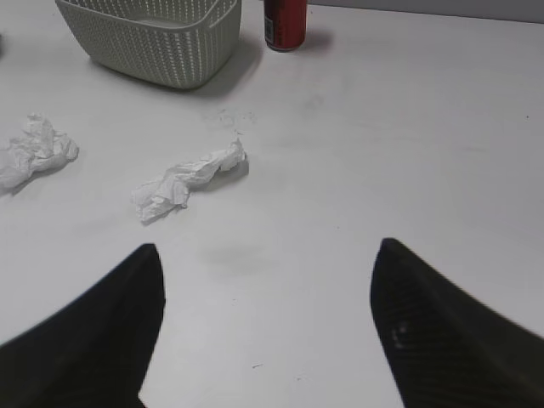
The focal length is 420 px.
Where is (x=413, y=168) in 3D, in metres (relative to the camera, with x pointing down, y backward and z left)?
(-0.020, -0.422, -0.141)

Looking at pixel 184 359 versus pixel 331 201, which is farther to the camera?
pixel 331 201

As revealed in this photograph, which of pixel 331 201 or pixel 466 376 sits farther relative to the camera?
pixel 331 201

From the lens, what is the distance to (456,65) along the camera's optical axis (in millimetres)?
530

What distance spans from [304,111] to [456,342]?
16.59 inches

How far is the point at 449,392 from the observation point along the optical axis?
7.8cm

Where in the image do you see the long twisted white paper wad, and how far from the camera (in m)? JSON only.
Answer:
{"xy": [189, 179], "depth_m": 0.401}

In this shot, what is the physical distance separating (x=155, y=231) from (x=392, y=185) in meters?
0.229

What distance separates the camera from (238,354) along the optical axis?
310 millimetres

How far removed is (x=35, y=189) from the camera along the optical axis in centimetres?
41.5

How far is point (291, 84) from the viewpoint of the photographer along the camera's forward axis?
0.512m

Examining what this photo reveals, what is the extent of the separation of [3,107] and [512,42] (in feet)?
2.119

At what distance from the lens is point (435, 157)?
1.413ft

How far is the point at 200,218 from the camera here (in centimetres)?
38.8

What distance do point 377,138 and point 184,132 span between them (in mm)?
212

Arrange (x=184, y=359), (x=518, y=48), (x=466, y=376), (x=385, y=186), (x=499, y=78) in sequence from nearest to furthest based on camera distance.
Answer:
(x=466, y=376), (x=184, y=359), (x=385, y=186), (x=499, y=78), (x=518, y=48)

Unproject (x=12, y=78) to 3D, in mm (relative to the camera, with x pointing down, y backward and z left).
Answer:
(-139, -532, 331)

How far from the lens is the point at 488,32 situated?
0.574m
